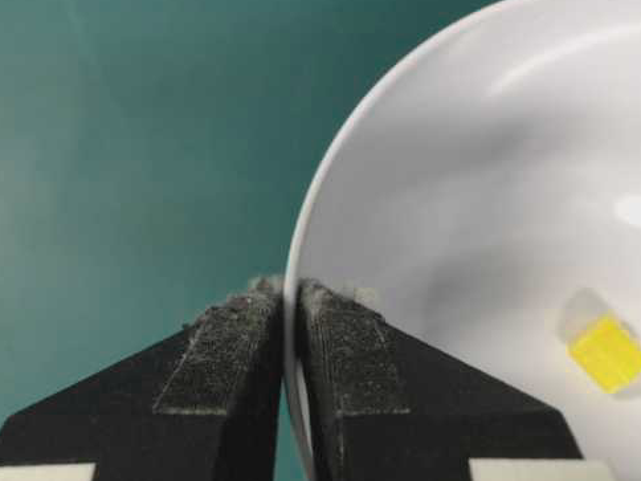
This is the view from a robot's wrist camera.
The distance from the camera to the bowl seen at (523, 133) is 0.193 m.
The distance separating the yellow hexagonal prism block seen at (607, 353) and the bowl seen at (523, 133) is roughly 0.058 m.
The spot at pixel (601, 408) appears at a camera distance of 0.207 m.
